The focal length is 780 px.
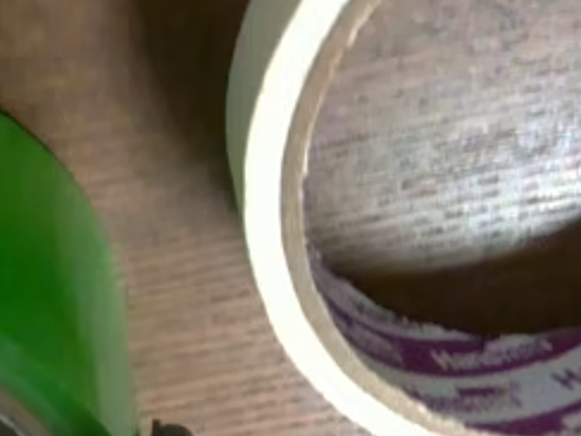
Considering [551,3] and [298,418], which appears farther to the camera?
[298,418]

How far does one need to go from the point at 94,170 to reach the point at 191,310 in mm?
29

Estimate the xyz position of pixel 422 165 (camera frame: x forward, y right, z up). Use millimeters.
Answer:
(119, 18, 8)

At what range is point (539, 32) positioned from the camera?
112mm

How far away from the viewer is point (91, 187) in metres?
0.112

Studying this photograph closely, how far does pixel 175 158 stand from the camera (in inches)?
4.40

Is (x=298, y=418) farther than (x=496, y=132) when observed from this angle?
Yes

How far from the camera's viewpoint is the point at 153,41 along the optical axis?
0.339 ft

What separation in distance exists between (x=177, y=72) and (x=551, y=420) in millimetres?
71

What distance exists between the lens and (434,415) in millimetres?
109

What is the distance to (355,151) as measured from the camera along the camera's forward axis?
11.6 centimetres

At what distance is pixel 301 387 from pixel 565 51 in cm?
6.6

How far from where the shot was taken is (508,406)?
0.119 metres

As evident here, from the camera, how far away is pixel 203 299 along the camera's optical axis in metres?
0.124

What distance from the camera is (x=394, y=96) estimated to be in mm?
113

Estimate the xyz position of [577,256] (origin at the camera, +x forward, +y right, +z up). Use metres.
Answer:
(0.129, 0.042, -0.006)

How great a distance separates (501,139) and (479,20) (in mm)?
18

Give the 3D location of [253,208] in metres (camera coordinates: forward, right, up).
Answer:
(0.089, -0.005, 0.001)

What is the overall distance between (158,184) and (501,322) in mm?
59

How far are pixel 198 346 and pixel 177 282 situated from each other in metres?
0.013
